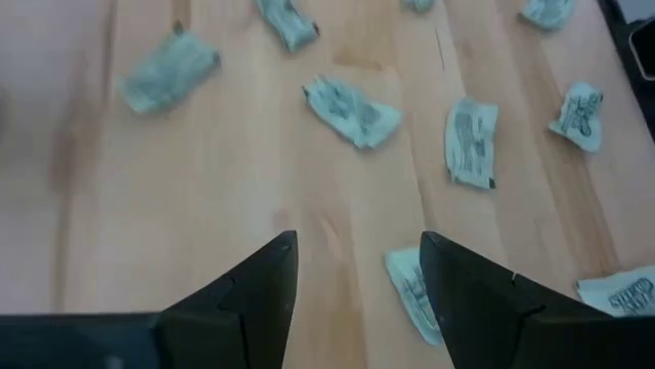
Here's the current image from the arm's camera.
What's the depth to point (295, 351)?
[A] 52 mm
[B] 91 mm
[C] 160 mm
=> C
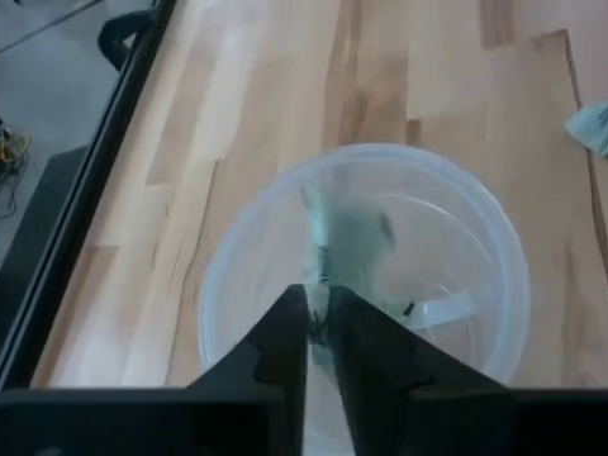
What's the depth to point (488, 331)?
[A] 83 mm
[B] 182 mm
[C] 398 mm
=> B
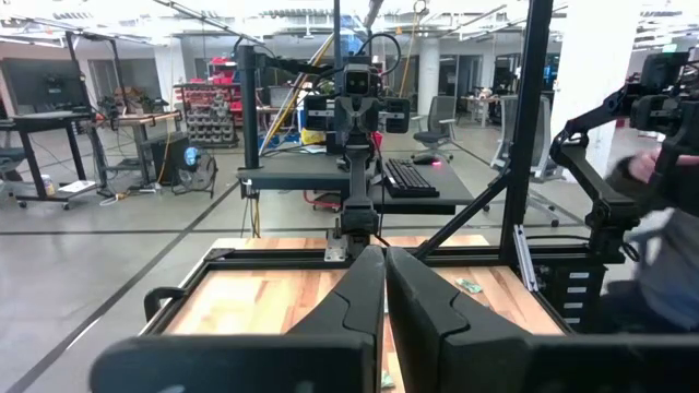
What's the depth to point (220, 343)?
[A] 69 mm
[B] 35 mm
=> B
